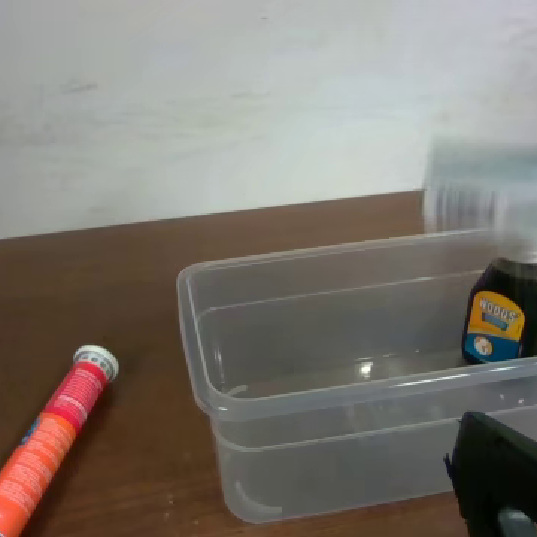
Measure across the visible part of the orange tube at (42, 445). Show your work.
Physical size ≈ 2.6 cm
Opposite edges: (26, 435), (63, 457)
Size in pixels = √((63 - 26)² + (457 - 435)²) = 43 px
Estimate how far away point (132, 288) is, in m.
0.49
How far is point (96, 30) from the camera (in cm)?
52.5
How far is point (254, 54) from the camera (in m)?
0.56
